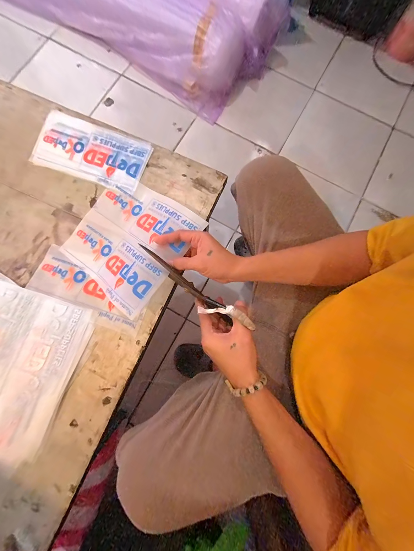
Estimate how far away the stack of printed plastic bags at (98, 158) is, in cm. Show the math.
Endpoints: (38, 134), (143, 172)
Physical size ≈ 23.8 cm
Size in the image = √((143 - 38)² + (172 - 134)²) = 112 px
Focal length ≈ 200 px
Distance = focal length × physical size / size in the image = 200 × 23.8 / 112 = 42.5 cm
